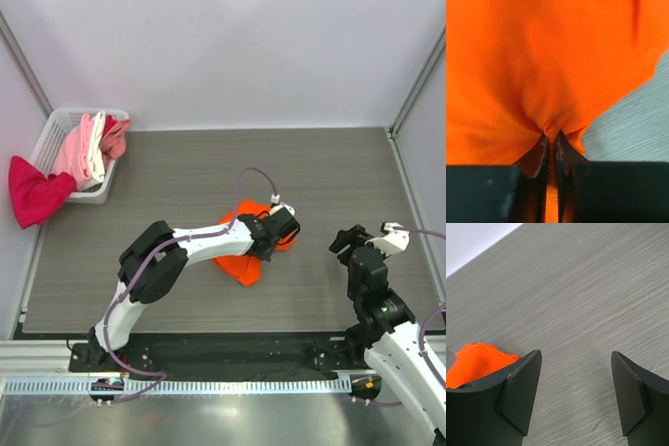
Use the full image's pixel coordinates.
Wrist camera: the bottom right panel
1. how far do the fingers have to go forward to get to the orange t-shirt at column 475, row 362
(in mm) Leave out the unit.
78
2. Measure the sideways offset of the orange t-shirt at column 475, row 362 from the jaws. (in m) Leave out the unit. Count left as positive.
+0.172
